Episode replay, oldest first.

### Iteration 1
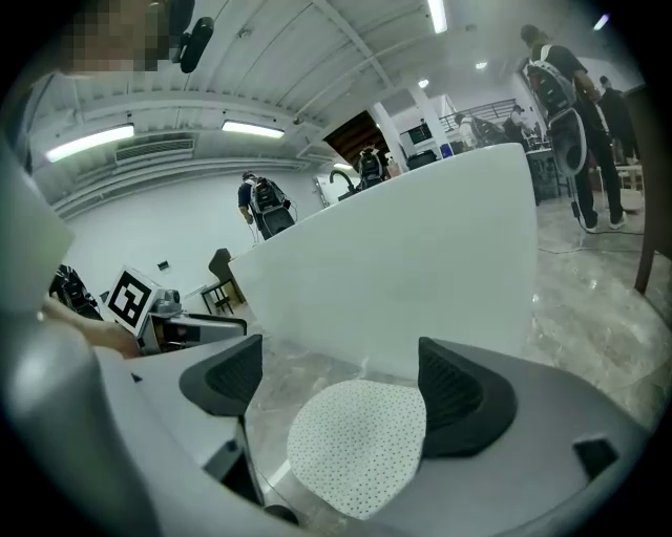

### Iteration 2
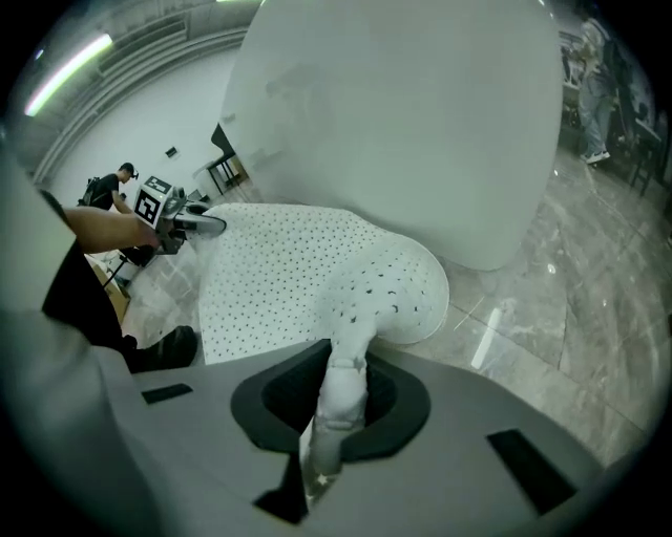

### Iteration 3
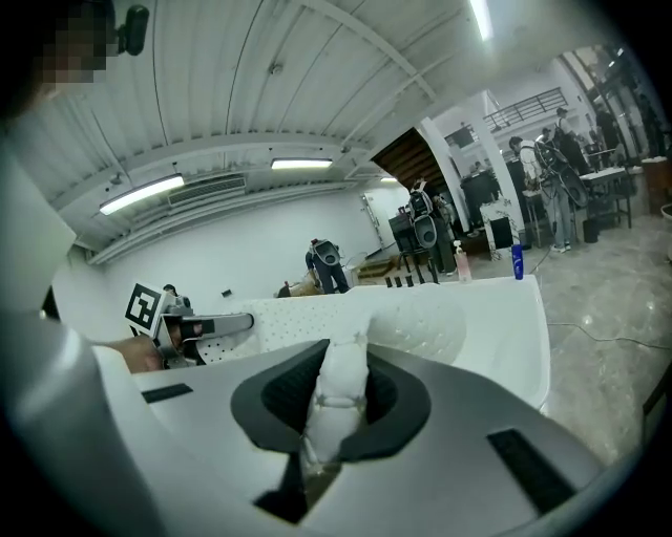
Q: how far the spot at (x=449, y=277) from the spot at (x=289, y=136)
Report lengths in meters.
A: 3.164 meters
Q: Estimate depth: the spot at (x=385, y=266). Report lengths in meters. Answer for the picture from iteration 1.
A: The spot at (x=385, y=266) sits about 0.329 meters away.
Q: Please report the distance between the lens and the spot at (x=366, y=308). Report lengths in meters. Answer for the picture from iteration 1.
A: Estimated at 0.411 meters.
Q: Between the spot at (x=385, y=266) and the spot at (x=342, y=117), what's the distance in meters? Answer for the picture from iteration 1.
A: Approximately 3.840 meters.
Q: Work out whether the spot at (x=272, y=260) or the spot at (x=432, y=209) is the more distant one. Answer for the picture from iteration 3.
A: The farther one is the spot at (x=272, y=260).
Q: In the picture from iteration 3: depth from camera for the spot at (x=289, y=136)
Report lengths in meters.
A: That's 1.887 meters.
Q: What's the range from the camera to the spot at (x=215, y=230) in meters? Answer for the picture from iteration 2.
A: Approximately 0.283 meters.
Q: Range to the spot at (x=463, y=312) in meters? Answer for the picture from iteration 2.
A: Roughly 0.191 meters.
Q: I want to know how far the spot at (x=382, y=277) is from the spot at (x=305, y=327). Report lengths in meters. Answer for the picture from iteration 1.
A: The distance is about 0.481 meters.
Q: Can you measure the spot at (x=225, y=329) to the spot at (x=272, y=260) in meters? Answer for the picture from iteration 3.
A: Roughly 3.138 meters in a straight line.
